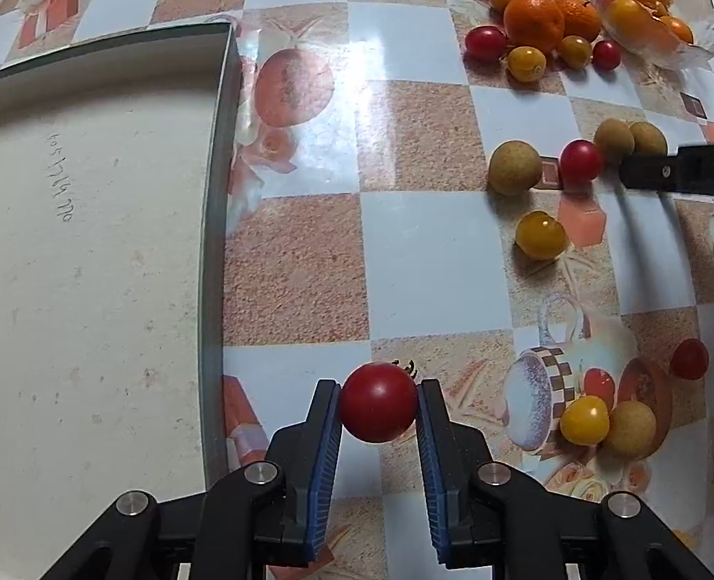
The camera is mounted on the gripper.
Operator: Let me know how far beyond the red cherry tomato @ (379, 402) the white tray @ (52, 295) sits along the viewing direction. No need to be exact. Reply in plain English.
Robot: The extra depth of the white tray @ (52, 295) over the red cherry tomato @ (379, 402) is 2 in.
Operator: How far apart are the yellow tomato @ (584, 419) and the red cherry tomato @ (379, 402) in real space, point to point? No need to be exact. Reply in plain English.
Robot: Going straight from the yellow tomato @ (584, 419) to the red cherry tomato @ (379, 402) covers 4 in.
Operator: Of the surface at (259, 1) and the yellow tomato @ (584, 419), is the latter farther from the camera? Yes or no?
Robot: No.
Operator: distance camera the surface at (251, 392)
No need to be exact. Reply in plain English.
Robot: The camera sees the surface at (251, 392) at a depth of 7 in.
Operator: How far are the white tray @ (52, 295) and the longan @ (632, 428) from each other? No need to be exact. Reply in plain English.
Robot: The white tray @ (52, 295) and the longan @ (632, 428) sit about 11 in from each other.
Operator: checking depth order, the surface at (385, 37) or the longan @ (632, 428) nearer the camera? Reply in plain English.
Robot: Of the surface at (385, 37) and the longan @ (632, 428), the one in front from the camera's view is the longan @ (632, 428).
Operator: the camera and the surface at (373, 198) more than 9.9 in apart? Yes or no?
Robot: No.
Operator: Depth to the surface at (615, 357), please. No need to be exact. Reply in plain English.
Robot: From where the picture was taken, the surface at (615, 357) is about 7 in away.
